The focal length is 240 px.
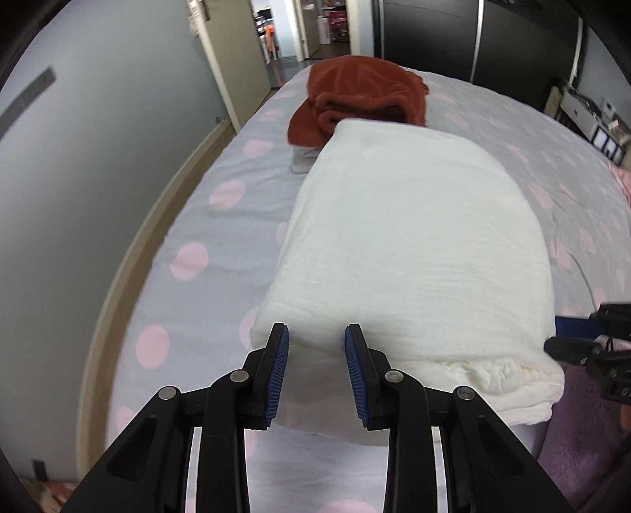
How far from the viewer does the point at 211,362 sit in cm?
27.2

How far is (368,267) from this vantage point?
5.40 inches

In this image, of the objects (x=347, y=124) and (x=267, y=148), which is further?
(x=267, y=148)

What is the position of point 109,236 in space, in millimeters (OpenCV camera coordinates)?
(-955, -137, 815)

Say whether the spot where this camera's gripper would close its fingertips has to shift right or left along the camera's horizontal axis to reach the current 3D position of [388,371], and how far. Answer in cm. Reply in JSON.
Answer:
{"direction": "right", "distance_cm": 2.7}

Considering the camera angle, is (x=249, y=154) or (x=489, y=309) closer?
(x=489, y=309)

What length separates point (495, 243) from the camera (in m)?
0.14

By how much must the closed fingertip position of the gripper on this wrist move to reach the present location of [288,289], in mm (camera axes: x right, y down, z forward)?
(-15, -22, 5)

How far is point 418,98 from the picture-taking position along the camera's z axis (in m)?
0.29

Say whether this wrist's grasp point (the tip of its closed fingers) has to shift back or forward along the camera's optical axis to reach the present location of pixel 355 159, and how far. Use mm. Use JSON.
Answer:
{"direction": "forward", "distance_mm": 56}

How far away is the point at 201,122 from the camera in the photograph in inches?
45.81

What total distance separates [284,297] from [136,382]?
1.092 ft

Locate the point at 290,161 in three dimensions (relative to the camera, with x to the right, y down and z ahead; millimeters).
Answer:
(-50, -202, 437)

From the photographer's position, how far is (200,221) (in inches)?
15.50

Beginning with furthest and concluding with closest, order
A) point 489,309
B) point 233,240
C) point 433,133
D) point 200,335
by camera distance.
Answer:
1. point 233,240
2. point 200,335
3. point 433,133
4. point 489,309

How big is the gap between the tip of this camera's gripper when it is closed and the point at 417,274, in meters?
0.07

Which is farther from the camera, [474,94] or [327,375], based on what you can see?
[474,94]

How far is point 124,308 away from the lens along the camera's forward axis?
0.91 metres

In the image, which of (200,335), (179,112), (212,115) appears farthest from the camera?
(212,115)

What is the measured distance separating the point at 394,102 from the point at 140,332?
0.51m

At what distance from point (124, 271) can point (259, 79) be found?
1.56 m

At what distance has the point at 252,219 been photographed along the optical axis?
0.38 meters

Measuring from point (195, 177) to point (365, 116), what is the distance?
1.27 meters

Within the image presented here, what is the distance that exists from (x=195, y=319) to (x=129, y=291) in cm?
99.5

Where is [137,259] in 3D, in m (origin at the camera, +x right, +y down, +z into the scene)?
(-0.918, -0.037, 1.002)

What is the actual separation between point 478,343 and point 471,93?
37.06 inches

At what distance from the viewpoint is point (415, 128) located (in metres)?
0.20
